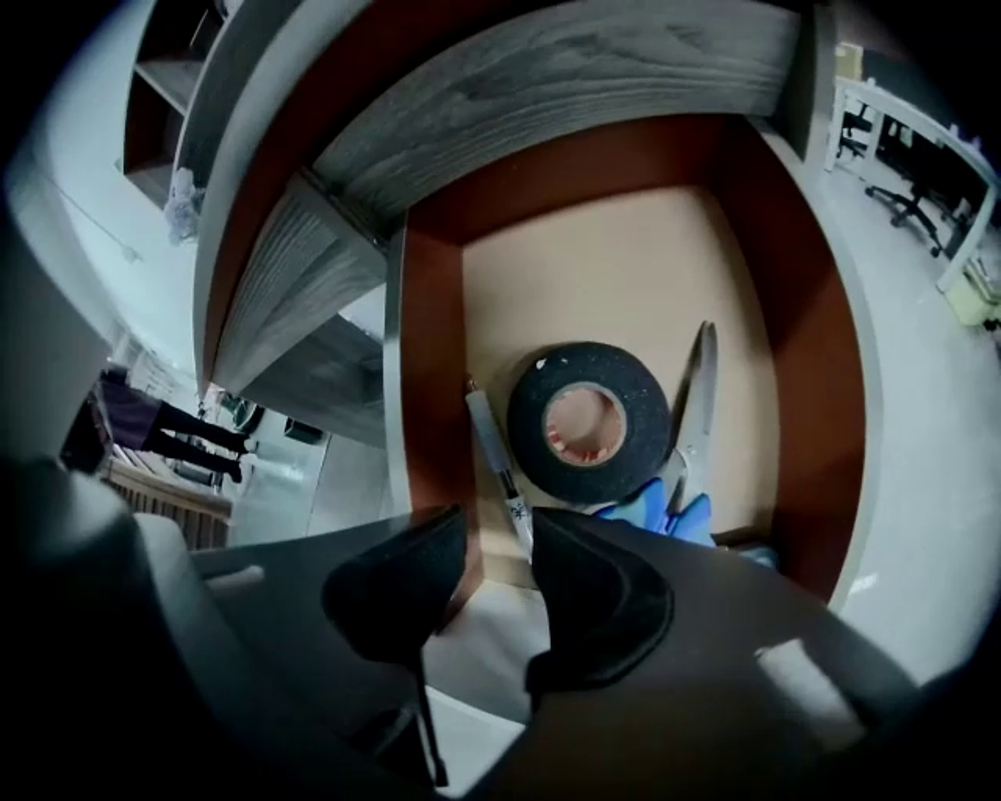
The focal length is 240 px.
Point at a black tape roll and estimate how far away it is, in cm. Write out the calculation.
Location: (591, 365)
Edges: (509, 423), (670, 423)
Span in the image = 670 - 509 = 161 px
Real span: about 6.9 cm
Distance = focal length * real span / span in the image = 240 * 6.9 / 161 = 10.3 cm
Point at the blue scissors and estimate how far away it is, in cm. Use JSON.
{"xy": [673, 504], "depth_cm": 8.3}
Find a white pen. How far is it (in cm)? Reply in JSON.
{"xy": [491, 443], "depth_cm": 12.5}
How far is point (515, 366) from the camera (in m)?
0.130
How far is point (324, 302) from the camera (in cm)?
13.9
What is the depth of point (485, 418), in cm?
12.8
